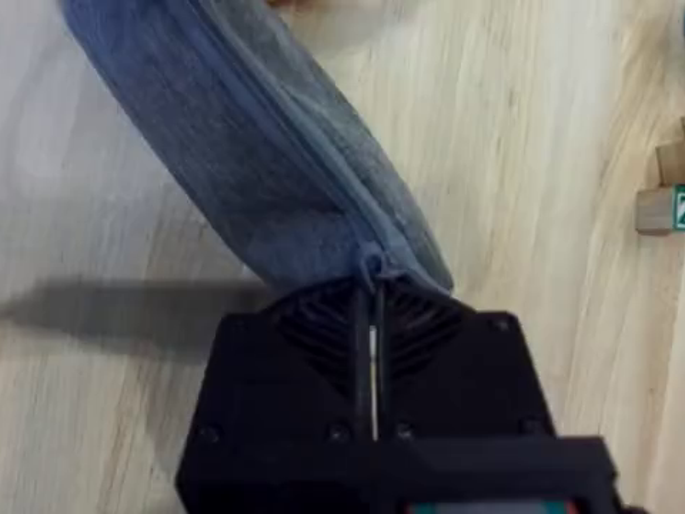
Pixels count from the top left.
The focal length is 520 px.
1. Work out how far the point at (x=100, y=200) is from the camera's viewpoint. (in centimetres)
It's about 25.8 centimetres away.
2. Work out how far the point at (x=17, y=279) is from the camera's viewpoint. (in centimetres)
It's about 24.7 centimetres away.
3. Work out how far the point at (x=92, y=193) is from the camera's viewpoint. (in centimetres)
It's about 25.7 centimetres away.
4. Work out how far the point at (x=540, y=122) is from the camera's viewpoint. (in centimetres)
It's about 33.8 centimetres away.
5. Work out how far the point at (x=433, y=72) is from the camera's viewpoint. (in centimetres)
It's about 31.3 centimetres away.
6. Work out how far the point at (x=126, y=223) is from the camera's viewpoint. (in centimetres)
It's about 26.1 centimetres away.
